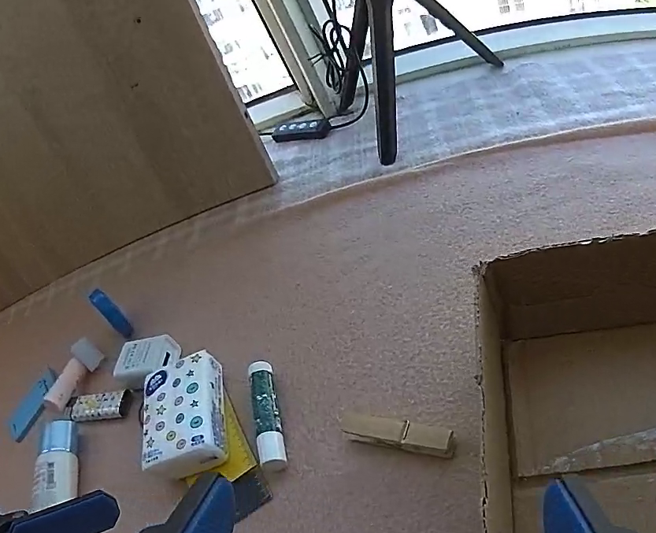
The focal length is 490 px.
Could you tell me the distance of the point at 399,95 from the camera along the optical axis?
1.655ft

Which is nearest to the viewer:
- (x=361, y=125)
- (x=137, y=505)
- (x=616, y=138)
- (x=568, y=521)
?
(x=568, y=521)

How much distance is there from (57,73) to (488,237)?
43.1 centimetres

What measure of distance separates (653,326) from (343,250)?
219 mm

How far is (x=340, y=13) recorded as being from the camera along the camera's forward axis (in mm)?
458

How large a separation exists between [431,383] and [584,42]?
0.447 m

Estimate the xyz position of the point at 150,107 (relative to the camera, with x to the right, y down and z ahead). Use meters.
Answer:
(-0.171, -0.156, 0.429)

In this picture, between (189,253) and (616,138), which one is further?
(189,253)

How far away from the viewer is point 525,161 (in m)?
0.352

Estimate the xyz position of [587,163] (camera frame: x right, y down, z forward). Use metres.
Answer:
(0.192, -0.085, 0.326)

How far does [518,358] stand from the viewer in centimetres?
24.0

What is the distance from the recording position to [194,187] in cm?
47.9

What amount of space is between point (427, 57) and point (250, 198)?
256 millimetres

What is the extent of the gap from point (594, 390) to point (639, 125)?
0.251 metres

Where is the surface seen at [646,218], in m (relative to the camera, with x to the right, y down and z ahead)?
(0.208, -0.040, 0.273)

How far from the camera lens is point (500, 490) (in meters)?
0.171

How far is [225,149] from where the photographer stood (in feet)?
1.483

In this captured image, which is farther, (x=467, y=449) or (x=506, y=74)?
(x=506, y=74)

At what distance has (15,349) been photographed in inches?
19.99

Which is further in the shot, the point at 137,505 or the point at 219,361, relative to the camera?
the point at 219,361

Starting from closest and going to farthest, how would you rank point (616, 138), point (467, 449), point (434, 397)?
point (467, 449) → point (434, 397) → point (616, 138)

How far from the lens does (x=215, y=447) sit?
26.1cm

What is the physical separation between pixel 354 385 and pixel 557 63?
407 mm
